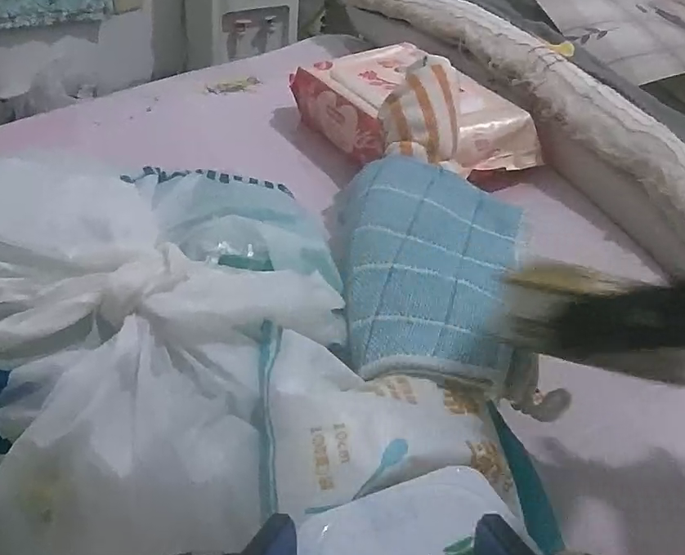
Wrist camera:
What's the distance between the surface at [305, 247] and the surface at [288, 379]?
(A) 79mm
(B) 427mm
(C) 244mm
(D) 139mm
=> (A) 79mm
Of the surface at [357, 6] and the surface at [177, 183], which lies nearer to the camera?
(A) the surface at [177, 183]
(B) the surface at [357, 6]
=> (A) the surface at [177, 183]
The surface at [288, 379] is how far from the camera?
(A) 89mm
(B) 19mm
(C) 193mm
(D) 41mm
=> (C) 193mm
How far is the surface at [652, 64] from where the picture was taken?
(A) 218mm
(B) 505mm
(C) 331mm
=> (B) 505mm
